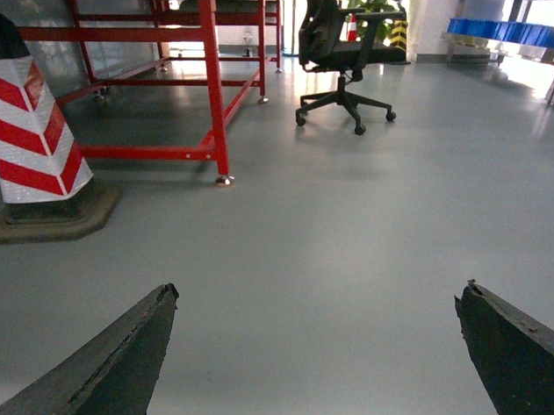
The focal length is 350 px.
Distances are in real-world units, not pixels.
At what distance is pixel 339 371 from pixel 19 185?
43.03 inches

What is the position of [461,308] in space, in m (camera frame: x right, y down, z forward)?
(0.053, 0.029, 0.099)

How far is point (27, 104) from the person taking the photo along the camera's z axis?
1031 millimetres

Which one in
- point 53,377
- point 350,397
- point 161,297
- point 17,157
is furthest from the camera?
point 17,157

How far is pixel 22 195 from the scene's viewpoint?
1.122 metres

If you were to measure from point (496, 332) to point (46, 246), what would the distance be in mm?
1278

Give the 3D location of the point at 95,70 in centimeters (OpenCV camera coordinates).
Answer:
(-137.9, -104.0, 270.4)

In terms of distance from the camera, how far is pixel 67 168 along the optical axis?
116.0cm

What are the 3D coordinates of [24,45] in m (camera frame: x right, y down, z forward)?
(-0.734, -0.472, 1.043)

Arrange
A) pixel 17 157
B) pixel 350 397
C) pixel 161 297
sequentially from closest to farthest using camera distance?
pixel 161 297 < pixel 350 397 < pixel 17 157

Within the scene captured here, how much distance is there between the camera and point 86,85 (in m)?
2.656

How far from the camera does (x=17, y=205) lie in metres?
1.140

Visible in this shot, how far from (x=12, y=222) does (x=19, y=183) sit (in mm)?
143

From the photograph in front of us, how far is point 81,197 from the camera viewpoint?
121.0 cm

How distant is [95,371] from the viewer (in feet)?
0.225

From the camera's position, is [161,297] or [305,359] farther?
[305,359]

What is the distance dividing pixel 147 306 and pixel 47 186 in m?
1.245

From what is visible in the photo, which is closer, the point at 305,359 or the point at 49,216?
the point at 305,359

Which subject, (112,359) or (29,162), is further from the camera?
(29,162)

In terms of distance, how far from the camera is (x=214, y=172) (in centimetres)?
157.1

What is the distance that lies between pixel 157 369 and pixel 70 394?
0.031m

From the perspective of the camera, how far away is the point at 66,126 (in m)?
1.189

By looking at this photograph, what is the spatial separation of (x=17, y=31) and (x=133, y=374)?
129.6cm
